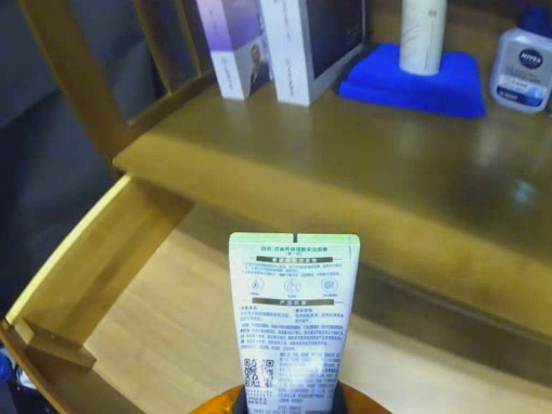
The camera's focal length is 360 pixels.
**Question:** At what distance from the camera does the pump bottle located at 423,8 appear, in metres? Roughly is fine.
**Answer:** roughly 0.26 metres

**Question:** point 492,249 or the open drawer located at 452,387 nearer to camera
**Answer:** point 492,249

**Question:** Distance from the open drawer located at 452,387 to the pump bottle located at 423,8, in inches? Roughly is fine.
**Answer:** roughly 15 inches

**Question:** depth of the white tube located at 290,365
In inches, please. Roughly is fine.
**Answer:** roughly 4 inches

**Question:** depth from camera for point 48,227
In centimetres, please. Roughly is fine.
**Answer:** roughly 83 centimetres

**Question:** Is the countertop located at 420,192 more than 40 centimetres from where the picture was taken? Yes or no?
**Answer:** no

